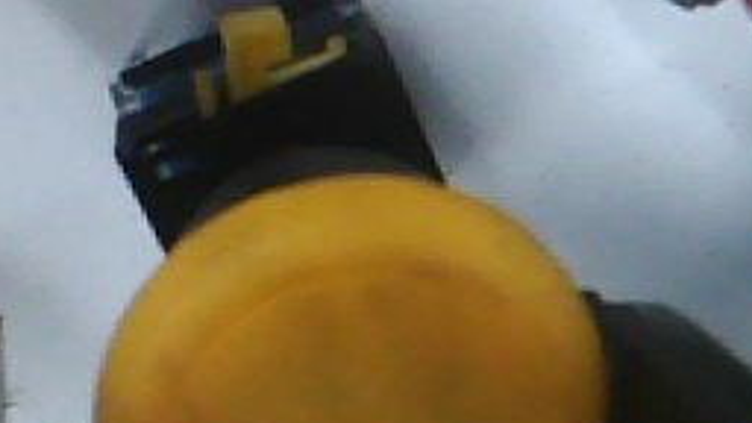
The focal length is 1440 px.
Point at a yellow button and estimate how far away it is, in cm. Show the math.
Position in the image: (356, 386)
Opposite edges: (98, 415), (603, 415)
Size in the image = 603 - 98 = 505 px
Physical size ≈ 3.8 cm
Depth = focal length · physical size / size in the image = 1440 · 3.8 / 505 = 10.8 cm
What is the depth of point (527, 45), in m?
0.178
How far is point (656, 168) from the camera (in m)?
0.183
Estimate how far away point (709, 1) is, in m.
0.140
